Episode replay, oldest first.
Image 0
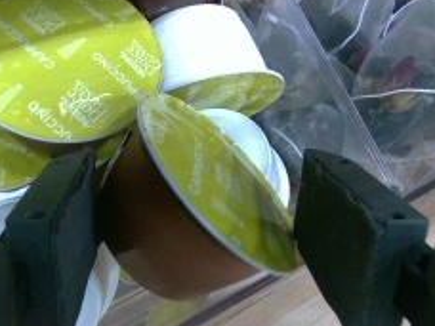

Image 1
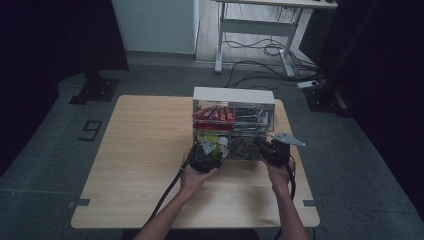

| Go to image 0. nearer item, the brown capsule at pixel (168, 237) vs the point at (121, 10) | The brown capsule at pixel (168, 237). |
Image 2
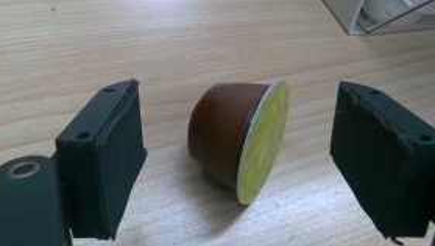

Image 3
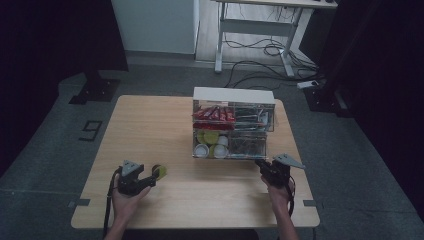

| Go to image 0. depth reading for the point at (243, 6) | 16.5 cm. |
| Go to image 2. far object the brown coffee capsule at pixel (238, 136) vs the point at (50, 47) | The point at (50, 47). |
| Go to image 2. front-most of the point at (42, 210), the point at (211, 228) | The point at (42, 210). |
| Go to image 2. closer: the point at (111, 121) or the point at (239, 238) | The point at (111, 121). |
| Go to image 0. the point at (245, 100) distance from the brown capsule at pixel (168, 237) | 6.9 cm. |
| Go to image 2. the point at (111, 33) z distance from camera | 19.6 cm. |
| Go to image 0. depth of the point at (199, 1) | 14.8 cm. |
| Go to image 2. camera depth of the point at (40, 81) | 16.8 cm. |
